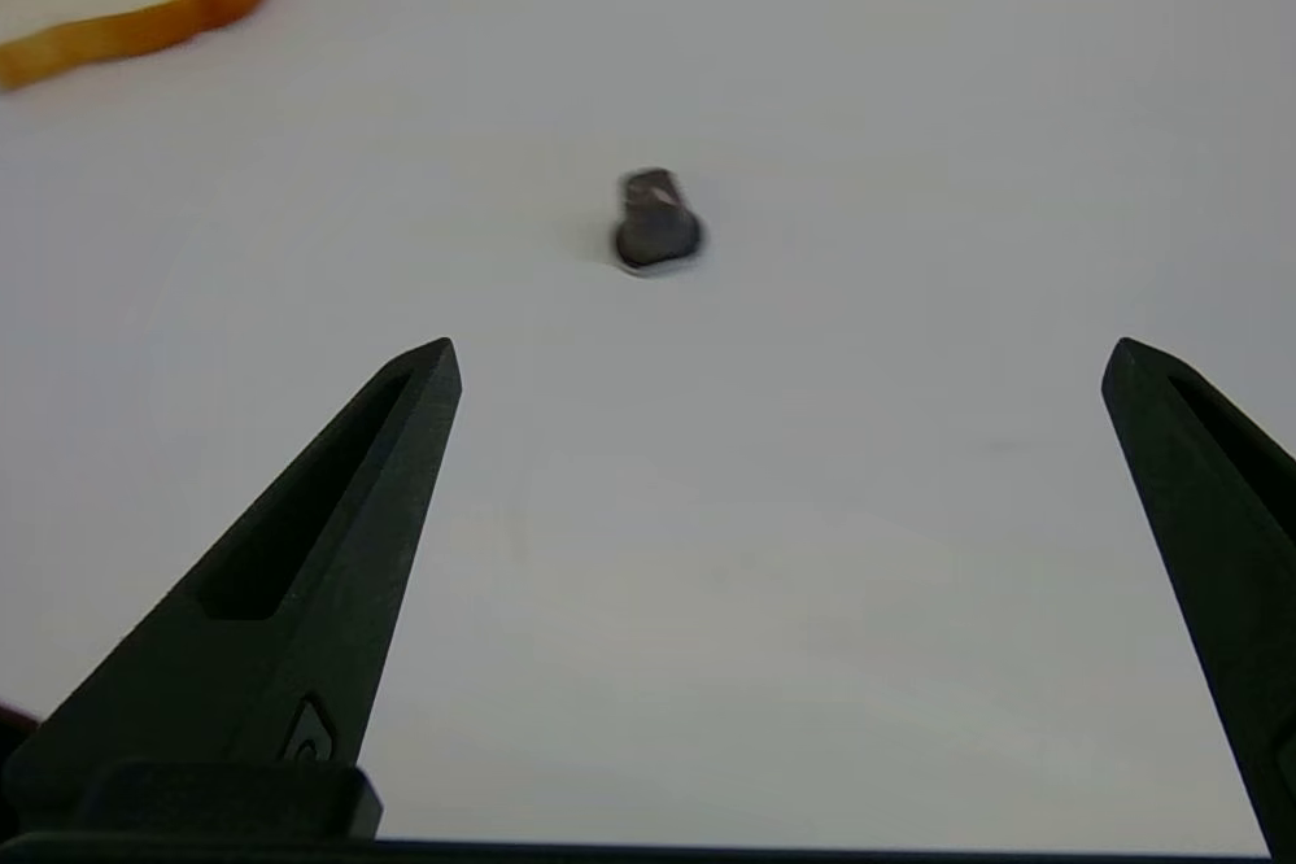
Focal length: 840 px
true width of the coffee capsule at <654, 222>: 3 centimetres
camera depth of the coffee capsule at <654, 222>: 28 centimetres
